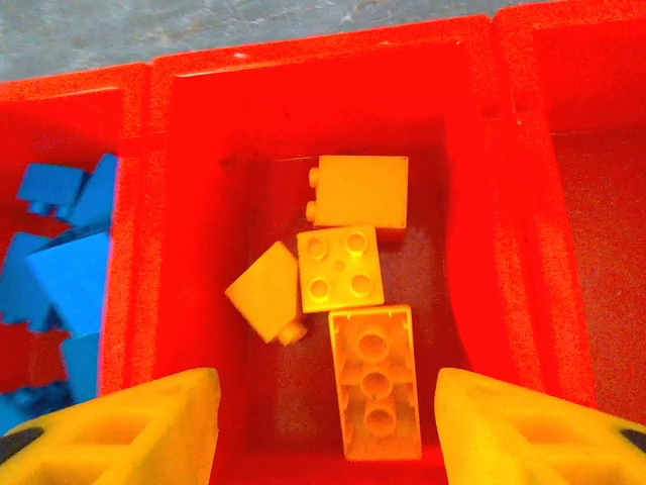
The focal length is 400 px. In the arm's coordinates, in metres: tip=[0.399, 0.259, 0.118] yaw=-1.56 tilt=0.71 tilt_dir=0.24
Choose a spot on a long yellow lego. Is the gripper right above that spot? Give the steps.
Long yellow lego: at (375, 379)
Going straight down, the gripper lands at: (359, 365)
Error right in the image ≈ 0.006 m
Error up in the image ≈ -0.005 m
Image right, in the arm's axes = (cos(yaw), sin(yaw)) = (cos(-1.56), sin(-1.56)) = (0.011, -1.000)
Image up, in the arm's axes = (-sin(yaw), cos(yaw)) = (1.000, 0.011)
Move = error right * image right + error up * image up = 0.006 * (0.011, -1.000) + (-0.005) * (1.000, 0.011) = (-0.005, -0.006) m
Goal = tip + move = (0.399, 0.259) + (-0.005, -0.006) = (0.394, 0.253) m
Length of the move = sqrt((-0.005)^2 + (-0.006)^2) = 0.008 m
Lined up (within 0.02 m)? 0.008 < 0.02, so yes
